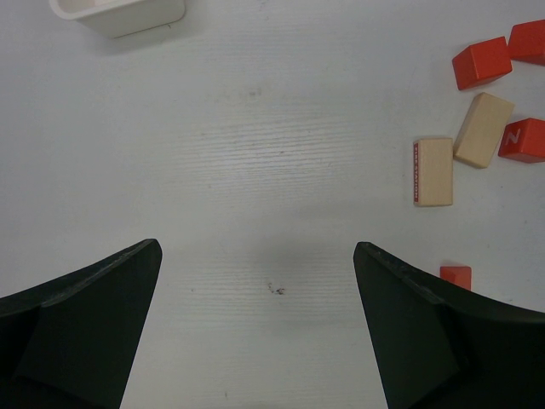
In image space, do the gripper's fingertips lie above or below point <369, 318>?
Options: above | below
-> above
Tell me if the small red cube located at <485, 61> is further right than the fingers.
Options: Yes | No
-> Yes
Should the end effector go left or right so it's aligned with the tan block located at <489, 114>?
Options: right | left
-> right
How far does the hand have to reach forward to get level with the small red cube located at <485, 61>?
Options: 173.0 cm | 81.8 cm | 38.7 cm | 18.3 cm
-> 18.3 cm
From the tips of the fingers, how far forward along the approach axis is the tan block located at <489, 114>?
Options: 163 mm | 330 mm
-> 163 mm
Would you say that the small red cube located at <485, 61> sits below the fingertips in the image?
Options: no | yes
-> no
